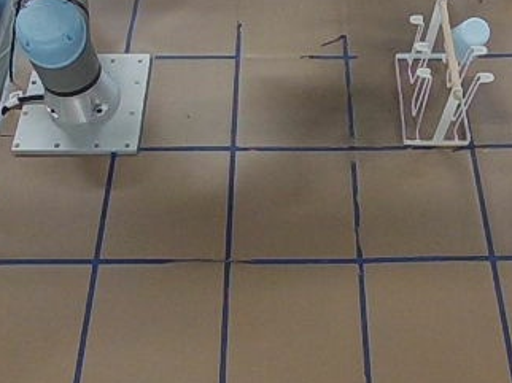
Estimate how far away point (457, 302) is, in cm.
102.1
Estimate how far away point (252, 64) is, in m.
1.29
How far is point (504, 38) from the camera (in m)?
1.31
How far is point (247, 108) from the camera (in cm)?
123.0
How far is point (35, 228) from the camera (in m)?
1.09
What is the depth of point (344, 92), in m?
1.25
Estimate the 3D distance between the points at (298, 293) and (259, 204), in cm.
19.0
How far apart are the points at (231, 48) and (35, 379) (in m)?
0.77
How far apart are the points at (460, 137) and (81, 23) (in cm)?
75.2
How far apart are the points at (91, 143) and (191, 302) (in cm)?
39.7
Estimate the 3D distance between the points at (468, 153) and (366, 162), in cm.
20.4
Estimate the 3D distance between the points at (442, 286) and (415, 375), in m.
0.16
